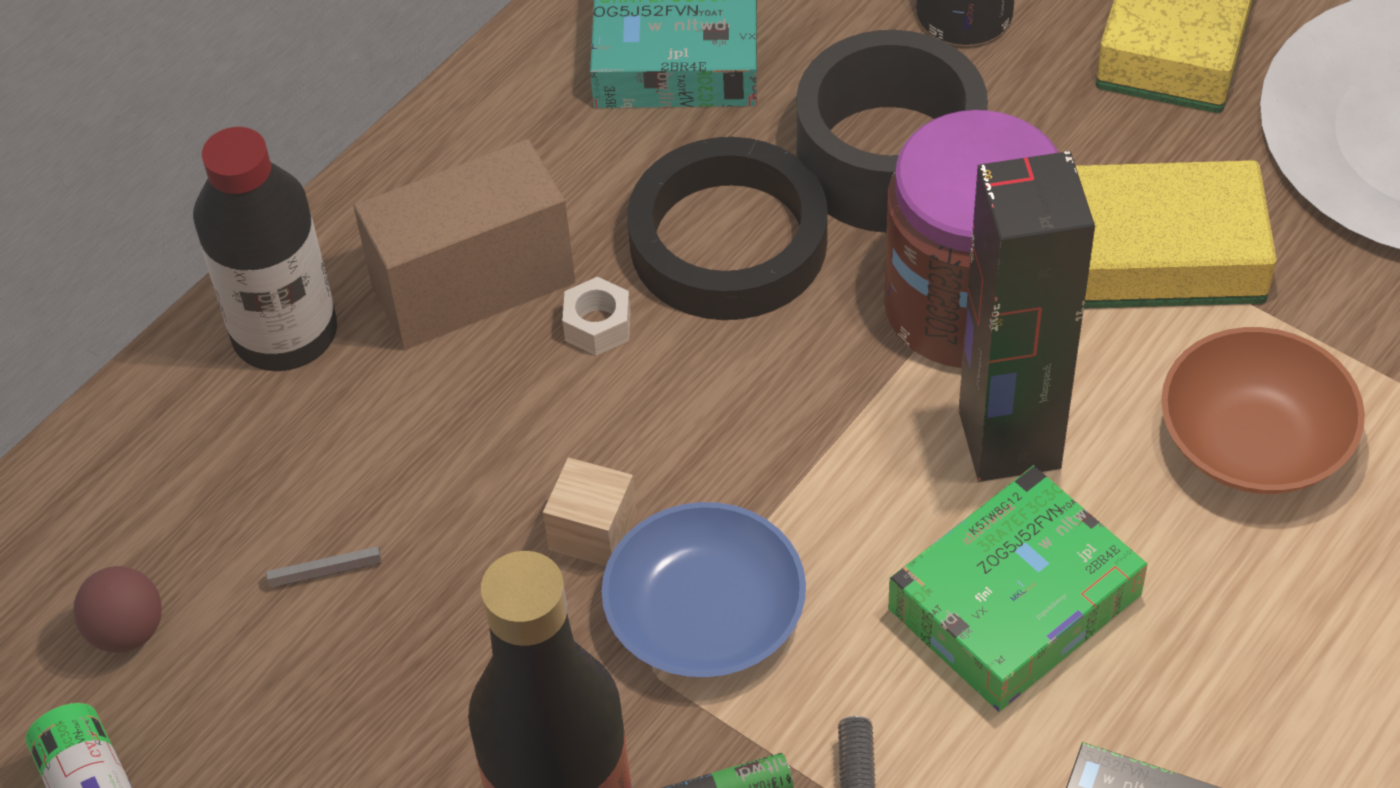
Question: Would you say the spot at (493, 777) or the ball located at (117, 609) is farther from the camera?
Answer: the ball located at (117, 609)

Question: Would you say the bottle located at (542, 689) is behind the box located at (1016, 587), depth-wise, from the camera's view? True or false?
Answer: false

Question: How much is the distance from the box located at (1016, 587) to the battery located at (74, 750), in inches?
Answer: 16.7 in

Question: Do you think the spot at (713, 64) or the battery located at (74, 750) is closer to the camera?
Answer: the battery located at (74, 750)

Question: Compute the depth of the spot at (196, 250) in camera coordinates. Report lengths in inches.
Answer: 99.0 in

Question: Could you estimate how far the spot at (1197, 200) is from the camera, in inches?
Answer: 49.9 in

